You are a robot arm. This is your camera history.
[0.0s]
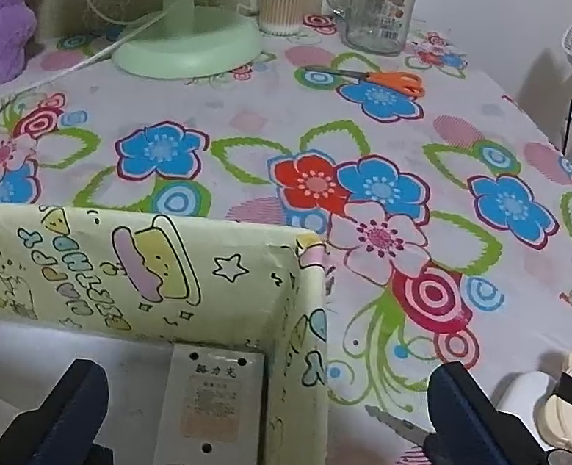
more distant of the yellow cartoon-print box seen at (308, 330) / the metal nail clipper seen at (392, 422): The metal nail clipper.
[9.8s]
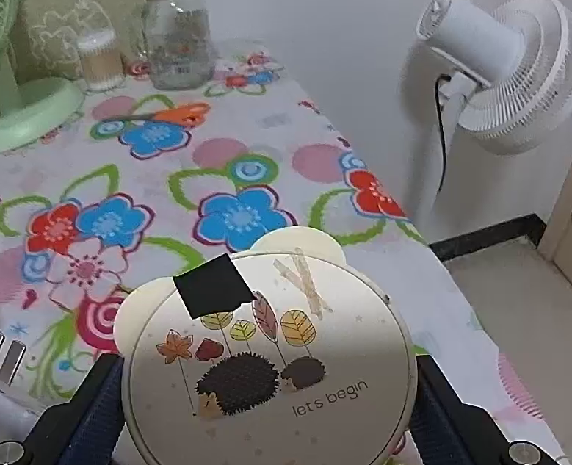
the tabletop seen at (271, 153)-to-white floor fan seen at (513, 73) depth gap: 0.172 meters.
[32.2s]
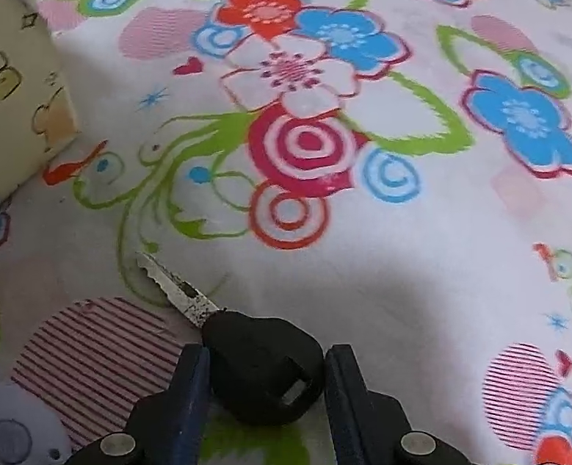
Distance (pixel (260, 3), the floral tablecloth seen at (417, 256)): 0.192 meters.
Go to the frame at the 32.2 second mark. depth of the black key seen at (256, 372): 0.118 meters.
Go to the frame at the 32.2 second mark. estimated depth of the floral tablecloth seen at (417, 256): 0.159 meters.
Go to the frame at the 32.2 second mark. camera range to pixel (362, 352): 0.136 meters.
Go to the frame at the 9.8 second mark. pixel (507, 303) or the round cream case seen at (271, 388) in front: The round cream case seen at (271, 388).
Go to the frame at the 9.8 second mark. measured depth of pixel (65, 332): 0.281 meters.
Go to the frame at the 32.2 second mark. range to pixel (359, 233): 0.162 meters.
